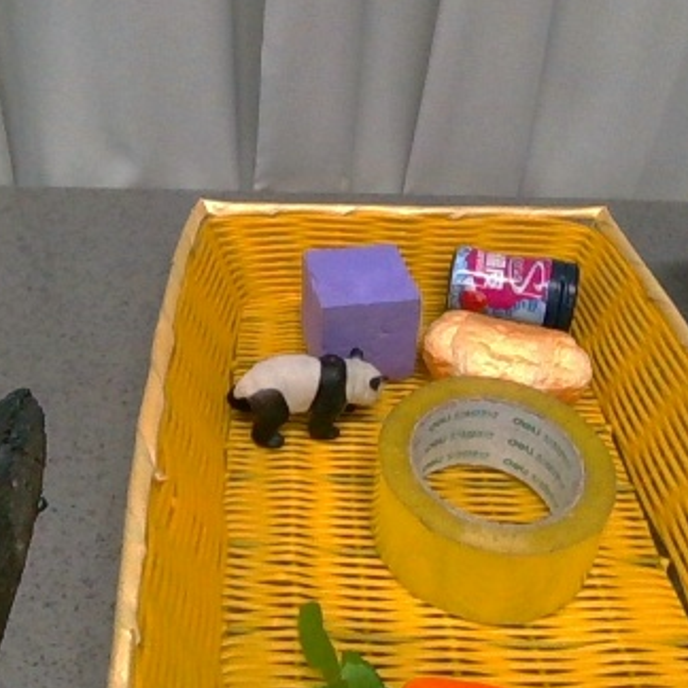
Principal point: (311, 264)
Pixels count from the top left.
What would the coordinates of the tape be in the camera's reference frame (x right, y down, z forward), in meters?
0.078, 0.130, 0.359
